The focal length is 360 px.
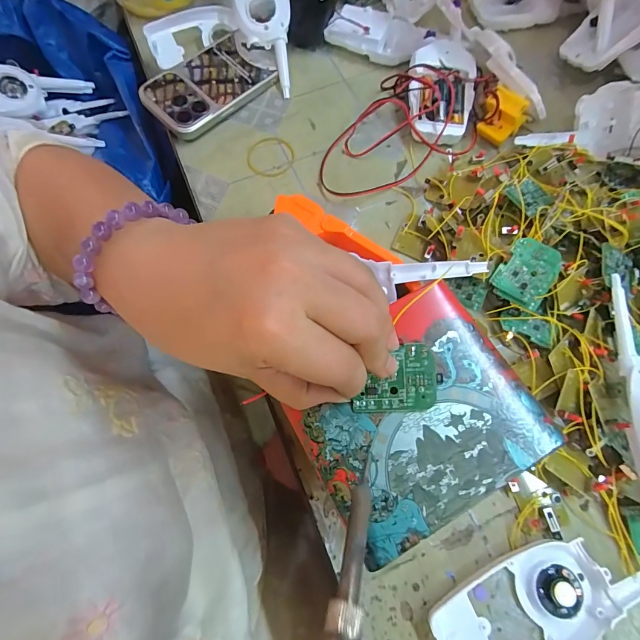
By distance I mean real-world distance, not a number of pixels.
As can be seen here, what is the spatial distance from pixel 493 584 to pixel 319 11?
1.878ft

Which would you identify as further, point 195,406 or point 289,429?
point 195,406

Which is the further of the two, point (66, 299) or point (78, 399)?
point (66, 299)

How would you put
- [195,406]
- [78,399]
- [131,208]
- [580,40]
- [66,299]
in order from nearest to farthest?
1. [131,208]
2. [78,399]
3. [66,299]
4. [195,406]
5. [580,40]

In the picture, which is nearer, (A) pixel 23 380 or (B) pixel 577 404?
(A) pixel 23 380

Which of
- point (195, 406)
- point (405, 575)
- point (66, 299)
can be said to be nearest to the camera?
point (405, 575)

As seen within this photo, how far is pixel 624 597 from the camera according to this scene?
0.22 m

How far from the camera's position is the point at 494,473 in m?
0.17

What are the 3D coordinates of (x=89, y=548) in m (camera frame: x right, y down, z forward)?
(-0.114, 0.113, 0.178)

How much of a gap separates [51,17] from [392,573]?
64.6 centimetres

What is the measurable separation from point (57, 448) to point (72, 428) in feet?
0.04

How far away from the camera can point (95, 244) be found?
16.2 cm

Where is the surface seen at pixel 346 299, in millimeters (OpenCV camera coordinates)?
(10, -8, 139)

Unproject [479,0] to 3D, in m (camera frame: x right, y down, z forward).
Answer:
(0.180, -0.360, 0.407)

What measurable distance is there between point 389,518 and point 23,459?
17.6 cm

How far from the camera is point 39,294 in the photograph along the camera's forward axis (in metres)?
0.27

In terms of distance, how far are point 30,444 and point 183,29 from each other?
1.475 feet

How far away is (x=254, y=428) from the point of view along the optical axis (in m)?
0.47

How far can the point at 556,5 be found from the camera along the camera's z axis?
39.9 cm

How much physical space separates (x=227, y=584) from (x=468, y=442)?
21.9cm

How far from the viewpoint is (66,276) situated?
0.27 meters

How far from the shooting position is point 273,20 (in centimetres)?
37.5

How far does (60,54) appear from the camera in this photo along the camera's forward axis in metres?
0.45
